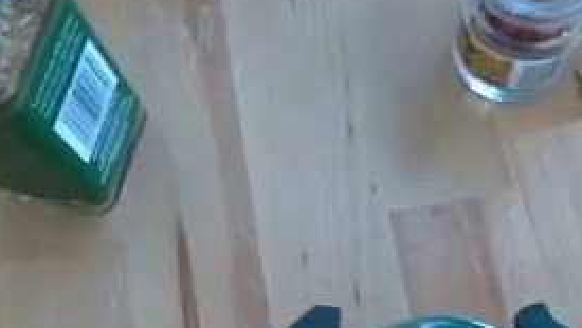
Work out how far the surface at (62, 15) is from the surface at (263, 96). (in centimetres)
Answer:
8.1
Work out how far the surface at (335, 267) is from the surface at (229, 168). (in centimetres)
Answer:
5.1
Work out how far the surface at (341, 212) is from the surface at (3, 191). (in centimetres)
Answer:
11.7
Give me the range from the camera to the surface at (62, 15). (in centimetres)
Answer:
18.6
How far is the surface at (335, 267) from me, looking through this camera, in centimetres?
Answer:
22.1
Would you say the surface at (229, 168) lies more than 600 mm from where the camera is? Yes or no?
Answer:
No
